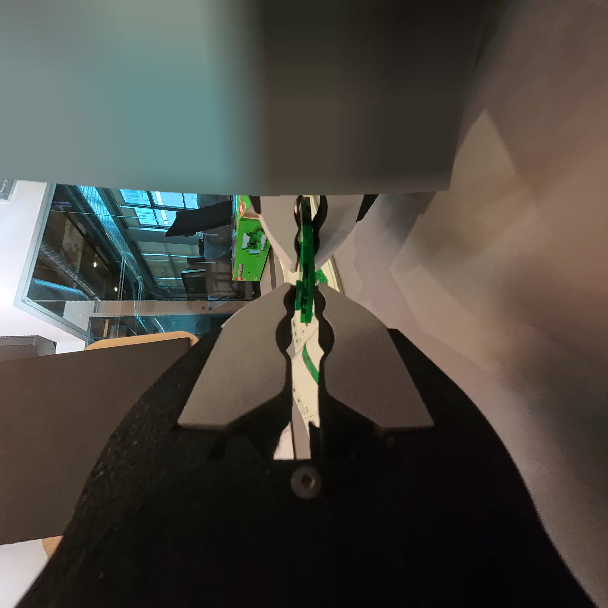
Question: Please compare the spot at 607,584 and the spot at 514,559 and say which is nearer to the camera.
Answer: The spot at 514,559

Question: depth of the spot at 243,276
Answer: Approx. 70.1 cm

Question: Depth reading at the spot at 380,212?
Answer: Approx. 19.6 cm

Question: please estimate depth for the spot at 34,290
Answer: Approx. 282.3 cm

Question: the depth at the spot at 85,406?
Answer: Approx. 44.7 cm

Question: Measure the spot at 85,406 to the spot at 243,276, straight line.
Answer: Approx. 41.9 cm

